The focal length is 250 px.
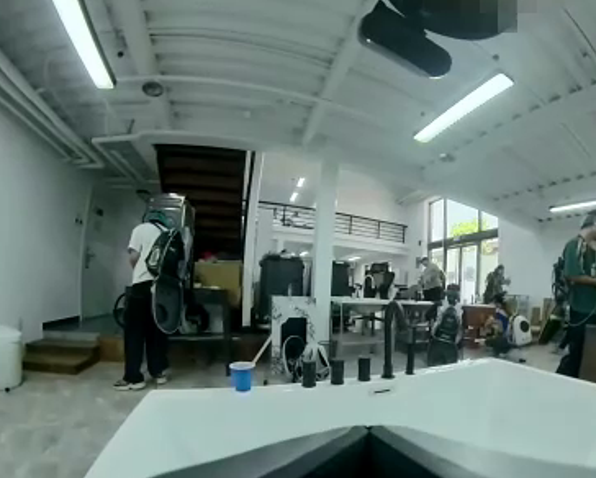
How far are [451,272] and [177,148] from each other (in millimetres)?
5526

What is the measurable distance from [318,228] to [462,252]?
11.791 feet

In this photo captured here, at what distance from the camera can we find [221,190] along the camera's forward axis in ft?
13.331

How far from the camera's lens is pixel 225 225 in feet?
14.759

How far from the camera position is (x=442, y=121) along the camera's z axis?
208.2cm

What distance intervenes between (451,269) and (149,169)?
6.048m

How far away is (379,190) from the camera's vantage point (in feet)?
17.696

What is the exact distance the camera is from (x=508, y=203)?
3634 mm

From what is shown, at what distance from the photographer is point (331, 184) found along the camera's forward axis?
3310 millimetres

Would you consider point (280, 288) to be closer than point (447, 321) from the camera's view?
No

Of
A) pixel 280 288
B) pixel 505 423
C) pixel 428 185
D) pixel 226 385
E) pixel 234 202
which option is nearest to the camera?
pixel 505 423

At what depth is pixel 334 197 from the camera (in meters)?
3.298

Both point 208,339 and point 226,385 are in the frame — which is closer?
point 226,385

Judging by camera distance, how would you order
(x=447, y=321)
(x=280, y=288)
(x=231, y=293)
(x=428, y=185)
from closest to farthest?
(x=447, y=321) < (x=231, y=293) < (x=280, y=288) < (x=428, y=185)

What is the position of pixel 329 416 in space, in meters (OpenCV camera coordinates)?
(0.075, 0.545, 0.638)

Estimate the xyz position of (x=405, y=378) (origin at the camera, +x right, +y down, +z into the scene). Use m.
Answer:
(0.368, 0.493, 0.725)

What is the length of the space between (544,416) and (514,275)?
210.65 inches

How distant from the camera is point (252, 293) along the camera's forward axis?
3235mm

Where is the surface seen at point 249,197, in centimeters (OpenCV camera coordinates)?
(-66.7, -57.9, 359.4)

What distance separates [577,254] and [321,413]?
2.189 meters

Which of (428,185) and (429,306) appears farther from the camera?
(428,185)

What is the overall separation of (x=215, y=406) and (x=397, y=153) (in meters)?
3.605

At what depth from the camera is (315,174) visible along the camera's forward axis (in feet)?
16.294
